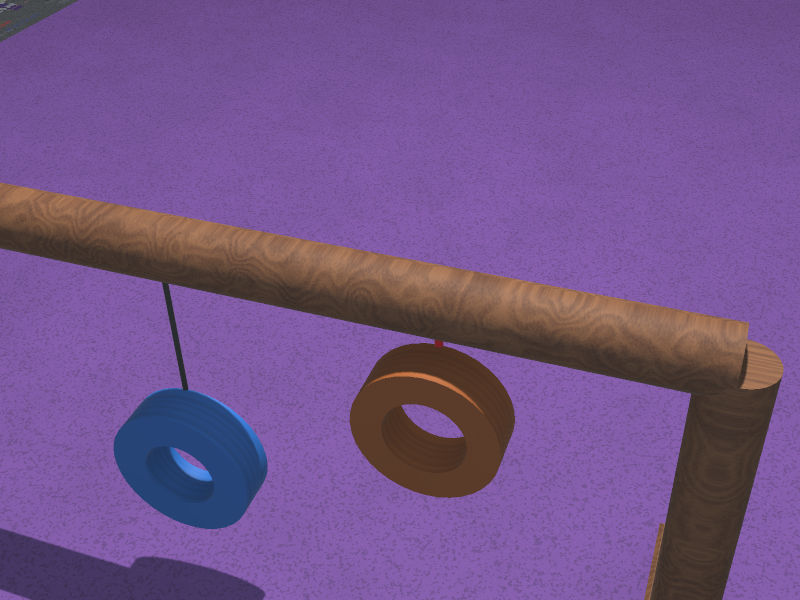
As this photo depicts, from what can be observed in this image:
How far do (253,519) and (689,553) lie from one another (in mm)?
227

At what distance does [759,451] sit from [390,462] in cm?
12.8

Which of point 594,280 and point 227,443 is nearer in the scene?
point 227,443

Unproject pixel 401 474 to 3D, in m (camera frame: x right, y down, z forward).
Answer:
(0.001, 0.064, 0.369)

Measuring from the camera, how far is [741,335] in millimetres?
304

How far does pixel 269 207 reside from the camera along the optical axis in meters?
0.74

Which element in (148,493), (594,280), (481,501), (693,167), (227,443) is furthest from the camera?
(693,167)

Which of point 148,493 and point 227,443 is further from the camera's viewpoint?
point 148,493

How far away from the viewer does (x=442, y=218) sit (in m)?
0.72

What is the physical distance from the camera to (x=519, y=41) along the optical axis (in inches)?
38.63

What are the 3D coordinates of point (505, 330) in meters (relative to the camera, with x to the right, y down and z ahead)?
(0.034, 0.010, 0.323)

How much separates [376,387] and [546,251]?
1.169 ft

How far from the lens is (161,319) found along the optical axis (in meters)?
0.63

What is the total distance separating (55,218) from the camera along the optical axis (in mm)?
372

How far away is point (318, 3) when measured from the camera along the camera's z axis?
107.8cm

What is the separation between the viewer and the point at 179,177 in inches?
30.52

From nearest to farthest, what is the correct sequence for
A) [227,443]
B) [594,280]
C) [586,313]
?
[586,313]
[227,443]
[594,280]

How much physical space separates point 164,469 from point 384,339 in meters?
0.20

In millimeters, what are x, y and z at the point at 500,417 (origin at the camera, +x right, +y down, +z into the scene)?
(35, 40, 346)

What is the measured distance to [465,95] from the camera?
0.88m

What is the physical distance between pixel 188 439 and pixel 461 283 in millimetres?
142

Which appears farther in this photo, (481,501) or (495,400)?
(481,501)
